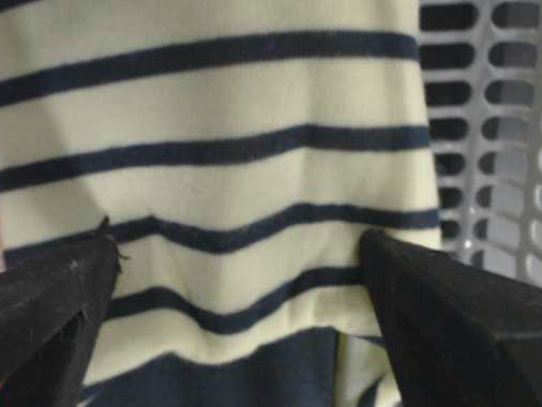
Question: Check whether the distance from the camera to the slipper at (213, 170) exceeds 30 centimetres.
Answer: nope

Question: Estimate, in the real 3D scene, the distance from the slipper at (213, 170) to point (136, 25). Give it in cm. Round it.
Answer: Roughly 3 centimetres in a straight line.

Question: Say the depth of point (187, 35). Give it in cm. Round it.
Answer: Depth: 14 centimetres.

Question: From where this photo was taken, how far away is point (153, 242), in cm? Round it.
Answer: About 15 centimetres from the camera.

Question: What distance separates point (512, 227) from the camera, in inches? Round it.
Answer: Estimated at 12 inches.

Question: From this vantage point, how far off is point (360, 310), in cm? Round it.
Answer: Somewhere near 16 centimetres.

